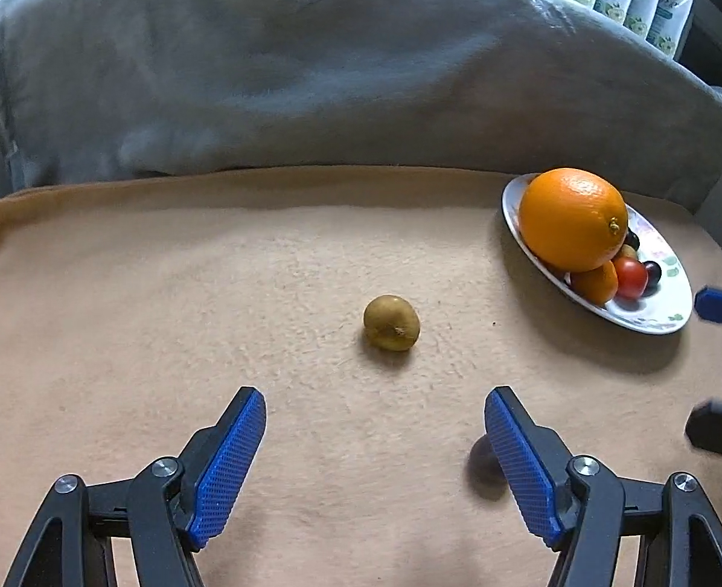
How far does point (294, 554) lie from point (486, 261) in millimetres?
209

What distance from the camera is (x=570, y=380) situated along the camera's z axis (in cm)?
18.6

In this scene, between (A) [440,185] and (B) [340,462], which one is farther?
(A) [440,185]

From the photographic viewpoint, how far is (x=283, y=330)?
19.0 centimetres

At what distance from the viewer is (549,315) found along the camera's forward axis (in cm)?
21.7

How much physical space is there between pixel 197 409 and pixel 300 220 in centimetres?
14.0

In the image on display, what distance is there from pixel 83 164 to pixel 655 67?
1.679ft

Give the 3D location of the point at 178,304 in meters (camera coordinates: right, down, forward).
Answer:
(-0.102, 0.006, 0.191)

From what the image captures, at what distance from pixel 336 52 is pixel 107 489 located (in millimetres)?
247

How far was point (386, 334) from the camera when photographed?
0.581 feet

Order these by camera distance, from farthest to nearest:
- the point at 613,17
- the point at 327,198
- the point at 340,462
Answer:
1. the point at 613,17
2. the point at 327,198
3. the point at 340,462

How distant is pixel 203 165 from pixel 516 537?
292mm

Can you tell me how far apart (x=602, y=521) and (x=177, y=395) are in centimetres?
17.2

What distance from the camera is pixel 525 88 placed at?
0.228 m

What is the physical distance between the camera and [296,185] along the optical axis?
265 millimetres

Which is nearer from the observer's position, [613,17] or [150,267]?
[150,267]

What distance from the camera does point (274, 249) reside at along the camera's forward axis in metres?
0.224

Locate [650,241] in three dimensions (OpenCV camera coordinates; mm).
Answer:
(261, -48, 258)

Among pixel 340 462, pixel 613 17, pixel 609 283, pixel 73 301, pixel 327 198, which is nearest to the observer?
pixel 340 462

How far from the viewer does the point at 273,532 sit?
124mm

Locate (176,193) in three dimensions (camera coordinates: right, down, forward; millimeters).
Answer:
(-136, -73, 242)

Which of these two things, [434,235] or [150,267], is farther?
[434,235]

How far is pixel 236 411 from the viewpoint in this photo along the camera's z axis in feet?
0.327
